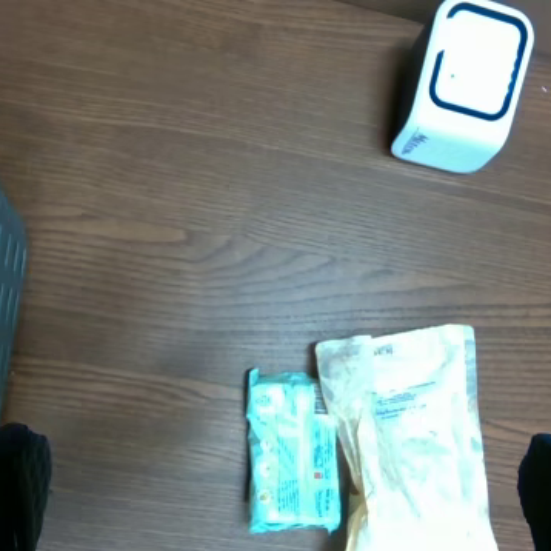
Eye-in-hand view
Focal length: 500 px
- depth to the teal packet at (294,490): 387 millimeters
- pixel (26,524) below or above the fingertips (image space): below
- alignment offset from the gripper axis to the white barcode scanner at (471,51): 158 millimeters to the right and 60 millimeters up
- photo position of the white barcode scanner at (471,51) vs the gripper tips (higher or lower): higher
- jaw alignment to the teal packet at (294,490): 11 millimeters to the right and 246 millimeters down
